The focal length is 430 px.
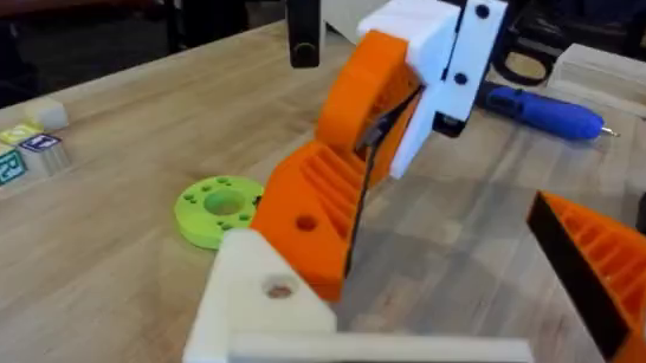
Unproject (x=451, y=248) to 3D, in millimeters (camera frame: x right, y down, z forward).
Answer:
(122, 64, 405)

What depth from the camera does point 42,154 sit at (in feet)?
1.411

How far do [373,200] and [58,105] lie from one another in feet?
1.237

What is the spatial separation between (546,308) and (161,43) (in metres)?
2.817

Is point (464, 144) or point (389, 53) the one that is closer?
point (389, 53)

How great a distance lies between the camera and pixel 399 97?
21.1 cm

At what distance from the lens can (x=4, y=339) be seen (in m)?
0.298

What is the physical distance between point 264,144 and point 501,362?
1.507 ft

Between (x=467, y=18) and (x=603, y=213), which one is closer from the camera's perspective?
(x=467, y=18)

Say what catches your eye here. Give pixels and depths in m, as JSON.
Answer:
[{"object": "holder", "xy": [621, 78], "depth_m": 0.691}]

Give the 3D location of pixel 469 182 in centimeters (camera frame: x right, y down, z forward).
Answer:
(17.0, 0.1, 49.6)

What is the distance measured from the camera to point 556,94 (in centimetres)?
72.8

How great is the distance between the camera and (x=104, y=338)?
0.304m

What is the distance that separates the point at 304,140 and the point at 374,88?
0.367 m

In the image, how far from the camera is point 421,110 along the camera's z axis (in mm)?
247

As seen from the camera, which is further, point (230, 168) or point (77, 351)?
point (230, 168)

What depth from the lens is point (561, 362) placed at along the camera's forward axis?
0.318 m

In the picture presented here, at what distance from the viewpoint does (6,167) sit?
1.397ft
